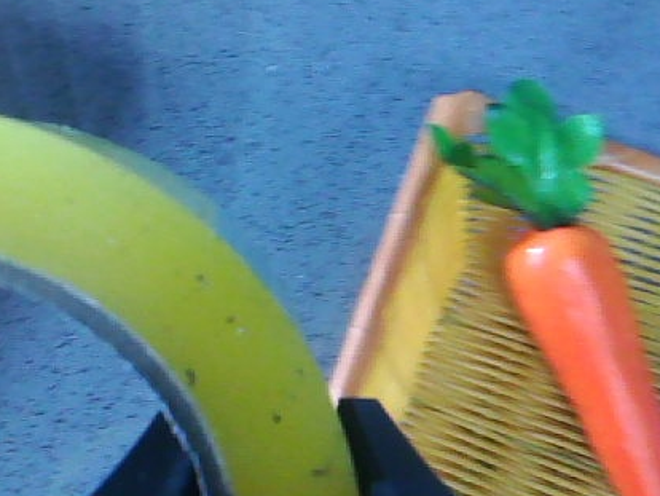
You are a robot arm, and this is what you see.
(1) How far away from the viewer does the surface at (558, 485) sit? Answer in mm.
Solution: Looks like 341 mm.
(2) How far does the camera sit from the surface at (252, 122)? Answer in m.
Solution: Close to 0.394 m.
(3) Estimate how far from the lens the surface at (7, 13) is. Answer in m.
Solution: I'd say 0.385 m.
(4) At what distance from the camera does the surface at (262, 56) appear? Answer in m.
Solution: I'd say 0.408 m.
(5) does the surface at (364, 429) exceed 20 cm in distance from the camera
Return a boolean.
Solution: False
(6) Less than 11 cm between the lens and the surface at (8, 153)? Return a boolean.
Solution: True
